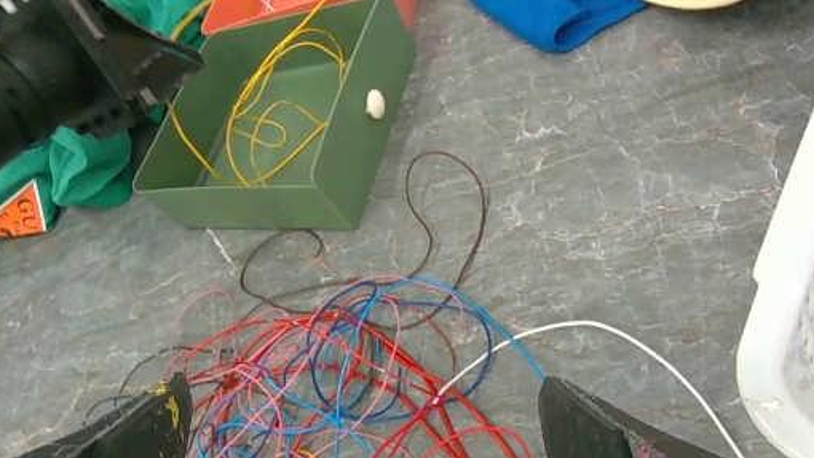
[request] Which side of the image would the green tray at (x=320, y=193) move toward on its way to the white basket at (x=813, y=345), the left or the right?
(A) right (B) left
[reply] A
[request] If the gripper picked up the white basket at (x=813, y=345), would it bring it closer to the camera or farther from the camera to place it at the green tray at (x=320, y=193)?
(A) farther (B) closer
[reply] A
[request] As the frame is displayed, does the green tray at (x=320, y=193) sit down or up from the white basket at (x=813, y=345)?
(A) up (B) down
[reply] A
